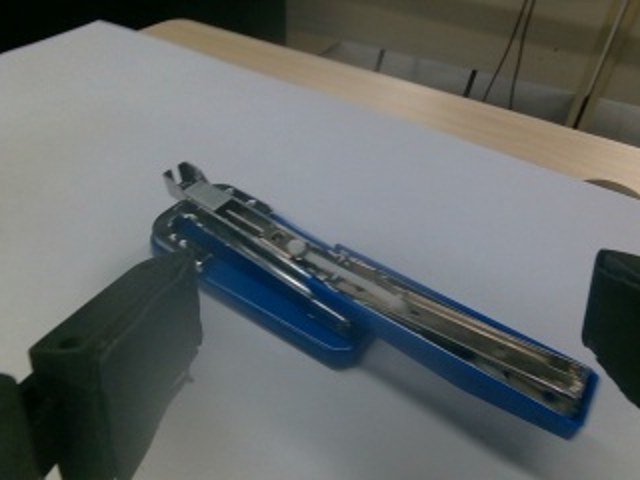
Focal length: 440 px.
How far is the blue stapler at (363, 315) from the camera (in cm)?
18.4
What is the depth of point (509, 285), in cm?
21.9
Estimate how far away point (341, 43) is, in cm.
150.3
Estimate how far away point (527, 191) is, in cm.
27.1
